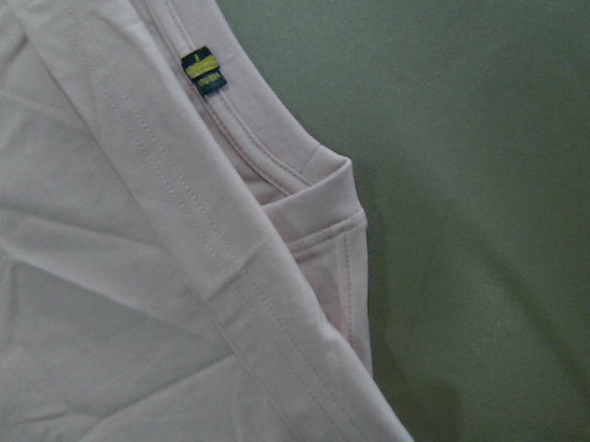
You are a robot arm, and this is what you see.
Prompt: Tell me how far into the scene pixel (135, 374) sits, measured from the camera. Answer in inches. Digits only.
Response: 6.3

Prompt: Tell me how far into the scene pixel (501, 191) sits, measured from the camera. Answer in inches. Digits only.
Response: 6.2

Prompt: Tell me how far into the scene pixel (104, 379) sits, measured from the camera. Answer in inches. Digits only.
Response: 6.3

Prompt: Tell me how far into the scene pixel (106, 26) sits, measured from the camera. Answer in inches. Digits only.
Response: 6.4

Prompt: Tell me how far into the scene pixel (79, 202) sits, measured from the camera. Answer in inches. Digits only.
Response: 6.4

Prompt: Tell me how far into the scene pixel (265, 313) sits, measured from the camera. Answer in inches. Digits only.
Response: 6.3

